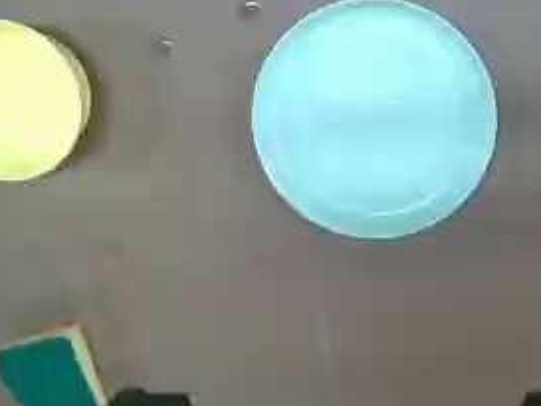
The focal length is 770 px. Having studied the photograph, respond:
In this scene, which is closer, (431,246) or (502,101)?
(502,101)

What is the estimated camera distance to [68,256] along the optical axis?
0.670m

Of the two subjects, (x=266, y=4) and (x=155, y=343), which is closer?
(x=266, y=4)

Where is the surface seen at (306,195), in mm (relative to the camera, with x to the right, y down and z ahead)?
(29, -6, 604)

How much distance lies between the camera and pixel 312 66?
1.910 ft

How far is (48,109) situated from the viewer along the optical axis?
63.0cm

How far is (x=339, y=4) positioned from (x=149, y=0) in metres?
0.147

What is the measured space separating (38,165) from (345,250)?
9.58 inches

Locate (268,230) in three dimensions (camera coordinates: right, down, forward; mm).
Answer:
(0, 22, 630)

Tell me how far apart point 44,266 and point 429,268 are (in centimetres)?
31.7

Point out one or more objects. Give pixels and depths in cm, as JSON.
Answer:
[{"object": "small yellow dish", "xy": [6, 100], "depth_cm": 63.5}, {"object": "round mint plate", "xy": [375, 115], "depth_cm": 58.3}, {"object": "green-topped yellow sponge", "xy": [46, 389], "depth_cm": 67.7}]

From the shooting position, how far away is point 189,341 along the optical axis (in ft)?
2.201

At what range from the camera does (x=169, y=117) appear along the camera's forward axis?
2.034ft

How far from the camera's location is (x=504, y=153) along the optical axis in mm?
574

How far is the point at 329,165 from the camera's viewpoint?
600 mm

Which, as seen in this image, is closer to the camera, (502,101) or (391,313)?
(502,101)

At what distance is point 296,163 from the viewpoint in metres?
0.603

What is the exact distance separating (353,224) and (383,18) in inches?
6.32
